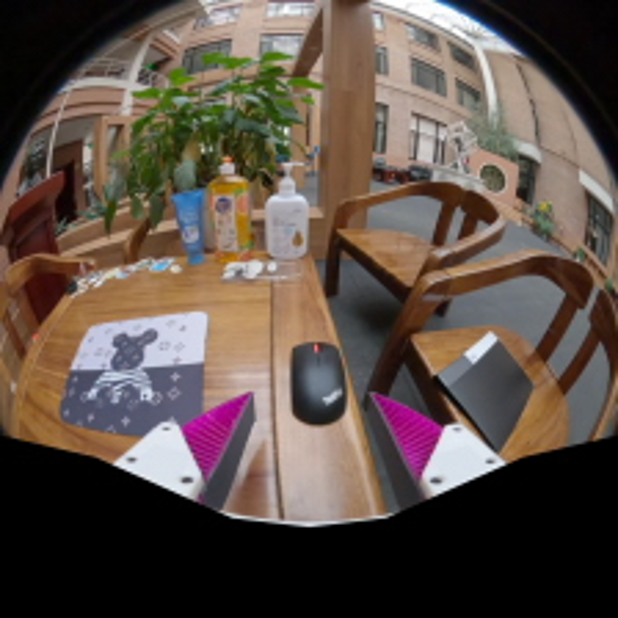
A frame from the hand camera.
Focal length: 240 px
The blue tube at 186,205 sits 41.1 centimetres from the camera.
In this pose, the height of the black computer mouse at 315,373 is 2.7 centimetres.
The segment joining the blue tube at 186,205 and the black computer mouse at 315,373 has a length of 41.3 centimetres.
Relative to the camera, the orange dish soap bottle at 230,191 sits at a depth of 39.5 centimetres.
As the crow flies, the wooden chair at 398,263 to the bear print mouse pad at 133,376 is 90.7 centimetres.
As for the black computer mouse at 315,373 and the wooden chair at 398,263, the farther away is the wooden chair.
